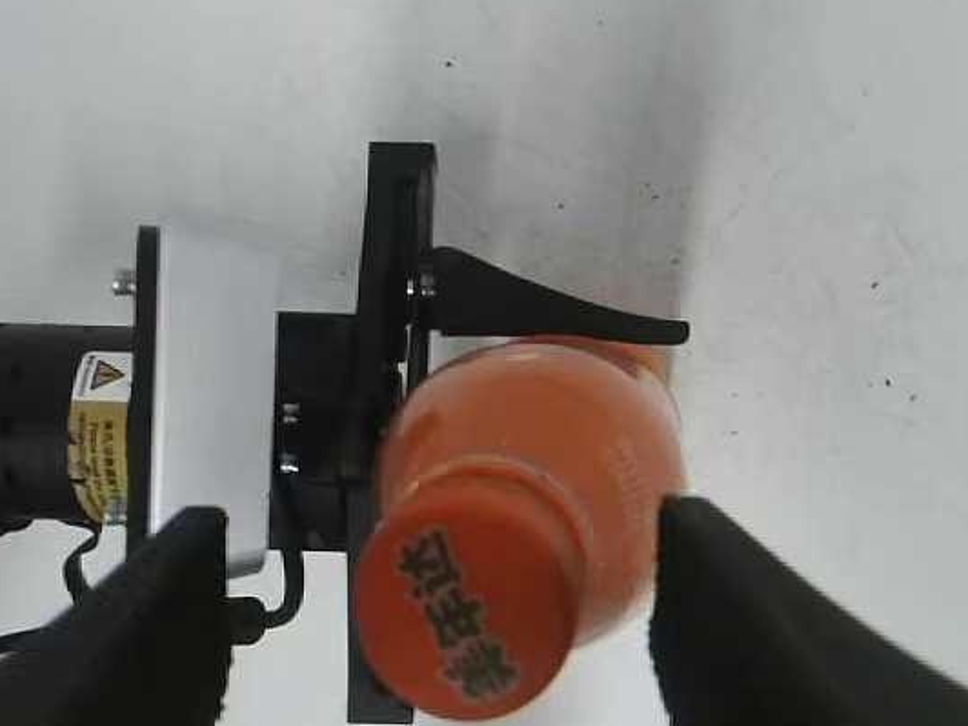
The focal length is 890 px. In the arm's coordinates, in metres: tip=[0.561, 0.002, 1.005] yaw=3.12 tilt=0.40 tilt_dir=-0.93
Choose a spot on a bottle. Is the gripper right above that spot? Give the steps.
Bottle: at (530, 461)
Where the gripper would land: (443, 570)
Offset right in the picture ≈ 0.010 m
Offset up in the picture ≈ 0.012 m
Picture right, in the arm's axes = (cos(yaw), sin(yaw)) = (cos(3.12), sin(3.12)) = (-1.000, 0.022)
Picture up, in the arm's axes = (-sin(yaw), cos(yaw)) = (-0.022, -1.000)
Move = offset right × picture right + offset up × picture up = 0.010 × (-1.000, 0.022) + 0.012 × (-0.022, -1.000) = (-0.010, -0.012) m
Goal = tip + move = (0.561, 0.002) + (-0.010, -0.012) = (0.551, -0.010) m
Length of the move = √((-0.010)² + (-0.012)²) = 0.016 m
Lined up (within 0.02 m)? 0.016 < 0.02, so yes
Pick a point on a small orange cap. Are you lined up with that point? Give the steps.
Small orange cap: at (470, 570)
Where the gripper would land: (443, 570)
Offset right in the picture ≈ 0.007 m
Offset up in the picture ≈ 0.004 m
Picture right, in the arm's axes = (cos(yaw), sin(yaw)) = (cos(3.12), sin(3.12)) = (-1.000, 0.022)
Picture up, in the arm's axes = (-sin(yaw), cos(yaw)) = (-0.022, -1.000)
Move = offset right × picture right + offset up × picture up = 0.007 × (-1.000, 0.022) + 0.004 × (-0.022, -1.000) = (-0.007, -0.004) m
Goal = tip + move = (0.561, 0.002) + (-0.007, -0.004) = (0.554, -0.002) m
Length of the move = √((-0.007)² + (-0.004)²) = 0.008 m
Lined up (within 0.02 m)? 0.008 < 0.02, so yes
